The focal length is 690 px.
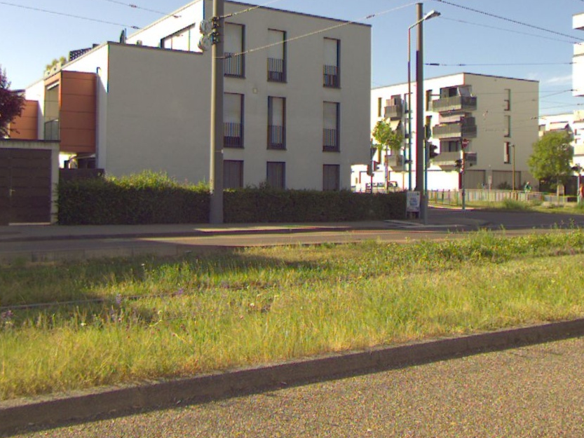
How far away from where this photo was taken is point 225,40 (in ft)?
96.2

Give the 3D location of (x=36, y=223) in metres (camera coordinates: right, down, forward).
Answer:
(-7.54, 0.16, 19.78)

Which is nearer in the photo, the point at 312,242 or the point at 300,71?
the point at 312,242

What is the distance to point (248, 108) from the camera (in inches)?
1182

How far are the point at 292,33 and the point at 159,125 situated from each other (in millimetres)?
7998

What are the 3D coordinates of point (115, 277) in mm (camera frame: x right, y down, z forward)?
(-2565, 819, 9873)

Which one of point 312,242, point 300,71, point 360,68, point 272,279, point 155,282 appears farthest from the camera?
point 360,68

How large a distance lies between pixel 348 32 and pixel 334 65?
5.74ft

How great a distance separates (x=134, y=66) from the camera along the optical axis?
87.7 feet

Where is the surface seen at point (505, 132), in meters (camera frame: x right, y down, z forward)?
(24.02, -9.55, 80.36)

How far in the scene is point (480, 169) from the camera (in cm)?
7857

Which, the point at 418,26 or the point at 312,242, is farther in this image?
the point at 418,26

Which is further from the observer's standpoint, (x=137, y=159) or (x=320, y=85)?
(x=320, y=85)

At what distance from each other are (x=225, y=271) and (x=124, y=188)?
512 inches

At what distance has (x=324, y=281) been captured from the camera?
33.5 ft

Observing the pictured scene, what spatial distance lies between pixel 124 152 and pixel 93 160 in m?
1.36

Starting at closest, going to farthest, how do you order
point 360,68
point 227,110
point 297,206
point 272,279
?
point 272,279 < point 297,206 < point 227,110 < point 360,68

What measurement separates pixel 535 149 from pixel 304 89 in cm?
4396

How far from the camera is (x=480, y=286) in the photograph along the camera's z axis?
28.3ft

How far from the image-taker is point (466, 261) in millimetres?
12304

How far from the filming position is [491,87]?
78895mm

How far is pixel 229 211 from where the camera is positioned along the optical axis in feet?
82.9

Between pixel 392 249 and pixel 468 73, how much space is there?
222 ft
